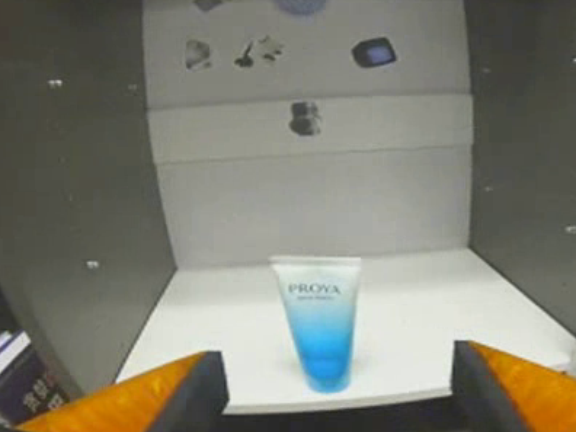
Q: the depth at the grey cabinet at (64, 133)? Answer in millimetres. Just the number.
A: 326
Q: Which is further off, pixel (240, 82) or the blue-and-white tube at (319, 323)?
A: pixel (240, 82)
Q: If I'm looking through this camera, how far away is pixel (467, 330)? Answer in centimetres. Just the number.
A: 38
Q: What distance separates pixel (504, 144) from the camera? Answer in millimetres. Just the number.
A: 442
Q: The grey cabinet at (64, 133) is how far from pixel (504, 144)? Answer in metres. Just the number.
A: 0.40
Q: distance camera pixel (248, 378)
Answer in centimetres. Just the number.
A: 35
